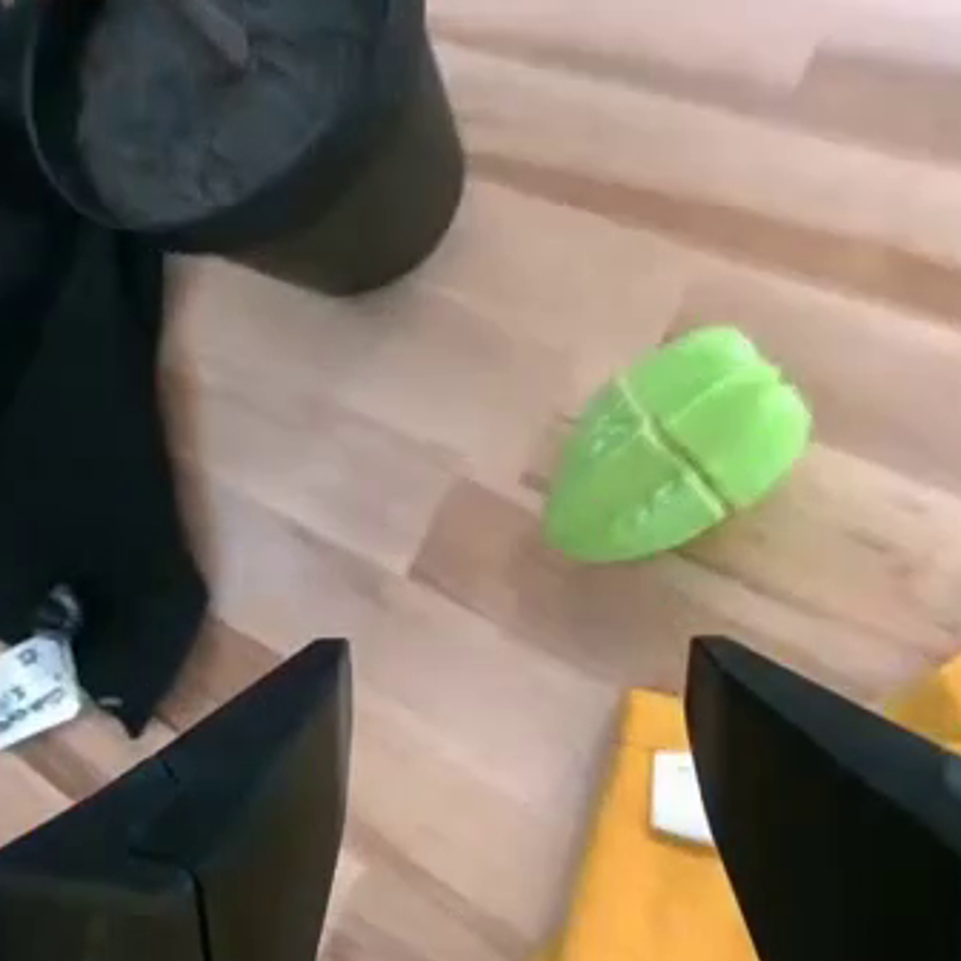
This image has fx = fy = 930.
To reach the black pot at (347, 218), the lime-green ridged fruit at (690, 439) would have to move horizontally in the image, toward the left.
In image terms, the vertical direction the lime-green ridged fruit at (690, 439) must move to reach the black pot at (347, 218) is up.
